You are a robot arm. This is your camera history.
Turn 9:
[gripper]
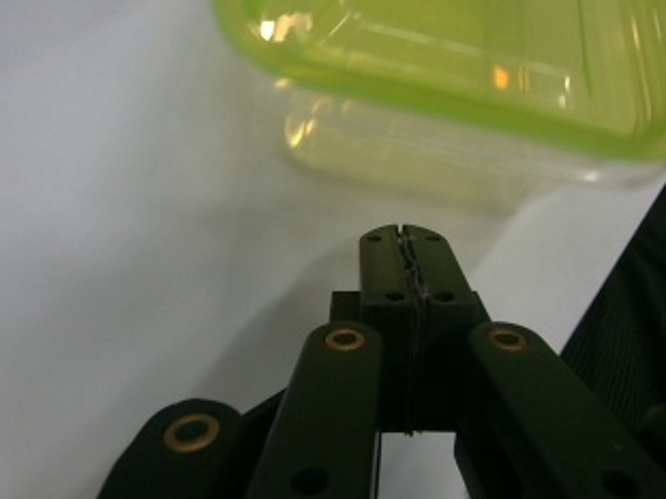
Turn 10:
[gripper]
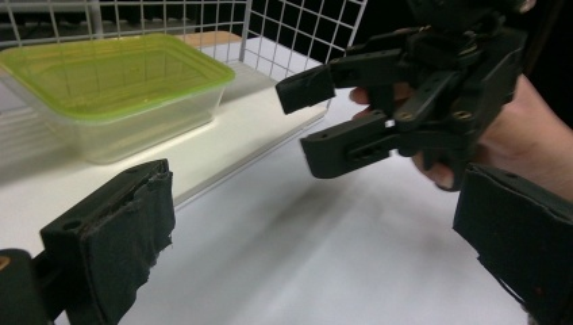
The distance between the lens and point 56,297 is 5 cm.
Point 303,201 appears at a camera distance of 26 cm.
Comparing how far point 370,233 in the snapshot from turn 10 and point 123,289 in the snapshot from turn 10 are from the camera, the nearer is point 123,289 in the snapshot from turn 10.
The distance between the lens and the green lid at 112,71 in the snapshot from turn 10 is 28 cm.
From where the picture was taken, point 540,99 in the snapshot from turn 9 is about 17 cm away.
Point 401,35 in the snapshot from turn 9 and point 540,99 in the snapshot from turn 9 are 6 cm apart.
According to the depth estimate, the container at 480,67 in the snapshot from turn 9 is 17 cm from the camera.
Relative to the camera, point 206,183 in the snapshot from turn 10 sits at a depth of 24 cm.
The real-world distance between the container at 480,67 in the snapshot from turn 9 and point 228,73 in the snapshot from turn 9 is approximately 9 cm.
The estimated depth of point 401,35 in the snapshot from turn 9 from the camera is 17 cm.
